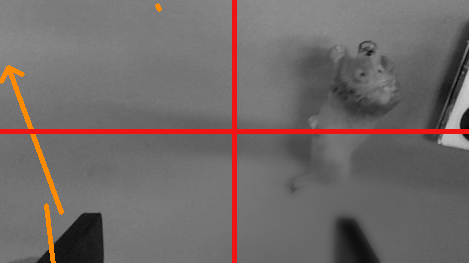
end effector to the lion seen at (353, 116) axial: 3.5 centimeters
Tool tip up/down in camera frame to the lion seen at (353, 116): up
